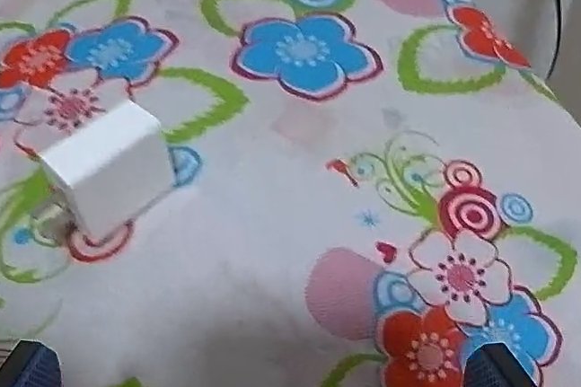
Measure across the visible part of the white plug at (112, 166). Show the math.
Actual span ≈ 4.3 cm
Edge pixels: (85, 124), (141, 211)
Span in pixels = √((141 - 85)² + (211 - 124)²) = 103 px
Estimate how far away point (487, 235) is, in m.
0.211
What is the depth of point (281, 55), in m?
0.300
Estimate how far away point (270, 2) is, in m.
0.339
